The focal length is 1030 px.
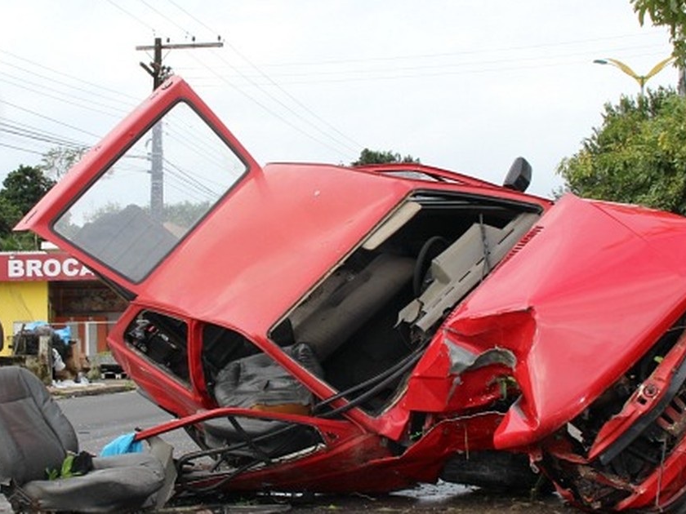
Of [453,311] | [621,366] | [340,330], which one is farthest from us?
[340,330]

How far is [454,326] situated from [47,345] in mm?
16940

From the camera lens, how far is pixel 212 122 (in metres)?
6.07

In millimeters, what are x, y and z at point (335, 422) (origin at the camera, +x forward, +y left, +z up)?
(5071, 38, -811)

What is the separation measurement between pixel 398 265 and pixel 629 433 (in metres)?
2.17

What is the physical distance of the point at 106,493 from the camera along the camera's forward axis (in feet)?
16.3

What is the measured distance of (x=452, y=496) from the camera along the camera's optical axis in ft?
19.9

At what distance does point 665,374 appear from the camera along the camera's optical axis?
4212 mm

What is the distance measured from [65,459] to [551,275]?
2.56 m

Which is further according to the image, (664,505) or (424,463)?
(424,463)

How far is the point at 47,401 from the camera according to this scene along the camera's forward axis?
212 inches

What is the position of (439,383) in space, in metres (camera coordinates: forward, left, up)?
(4.56, -0.43, -0.56)

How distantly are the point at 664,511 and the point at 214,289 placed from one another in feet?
8.02

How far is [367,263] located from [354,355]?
1.77 ft

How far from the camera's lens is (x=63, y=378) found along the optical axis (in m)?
20.8

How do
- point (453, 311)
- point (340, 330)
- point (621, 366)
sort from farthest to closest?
point (340, 330), point (453, 311), point (621, 366)

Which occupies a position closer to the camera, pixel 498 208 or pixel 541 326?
pixel 541 326

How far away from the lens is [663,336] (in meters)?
4.47

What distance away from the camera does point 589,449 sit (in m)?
4.31

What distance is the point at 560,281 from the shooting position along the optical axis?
4420 mm

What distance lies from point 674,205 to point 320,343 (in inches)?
477

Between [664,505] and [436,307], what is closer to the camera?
[664,505]

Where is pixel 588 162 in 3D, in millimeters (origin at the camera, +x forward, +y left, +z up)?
(19123, -4552, 1749)
